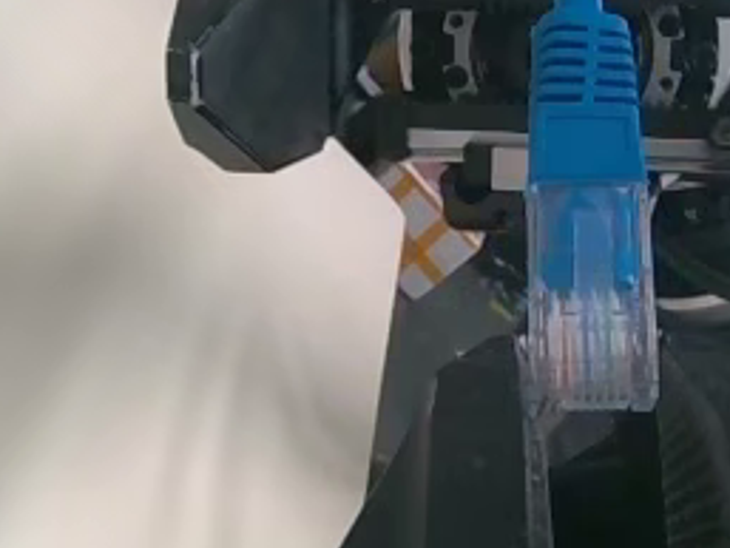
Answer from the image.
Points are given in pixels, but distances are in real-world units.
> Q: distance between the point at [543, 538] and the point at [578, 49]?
5.7 cm.
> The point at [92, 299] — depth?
38.5 cm.
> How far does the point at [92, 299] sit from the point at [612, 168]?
30.7 cm.
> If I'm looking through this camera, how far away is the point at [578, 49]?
10.9 cm.
